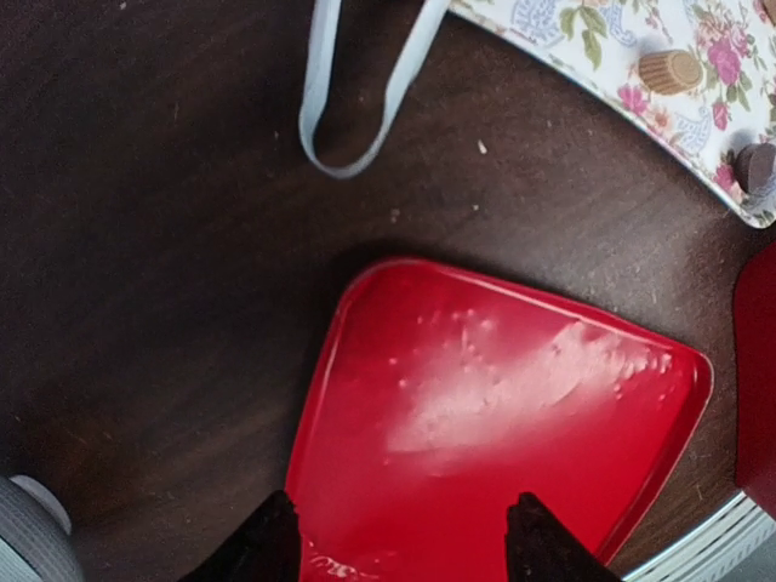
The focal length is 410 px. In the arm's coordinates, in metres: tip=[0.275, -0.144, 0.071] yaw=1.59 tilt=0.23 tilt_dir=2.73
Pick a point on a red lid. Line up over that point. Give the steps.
Red lid: pixel (509, 414)
Where the gripper would land: (387, 404)
Offset right in the picture ≈ 0.051 m
Offset up in the picture ≈ -0.008 m
Picture right, in the arm's axes = (cos(yaw), sin(yaw)) = (cos(1.59), sin(1.59)) = (-0.019, 1.000)
Picture up, in the arm's axes = (-sin(yaw), cos(yaw)) = (-1.000, -0.019)
Move = offset right × picture right + offset up × picture up = 0.051 × (-0.019, 1.000) + (-0.008) × (-1.000, -0.019) = (0.007, 0.051) m
New position = tip + move = (0.275, -0.144) + (0.007, 0.051) = (0.282, -0.093) m
Distance to move = √(0.007² + 0.051²) = 0.051 m
Already lined up (within 0.02 m)? 0.051 ≥ 0.02, so no
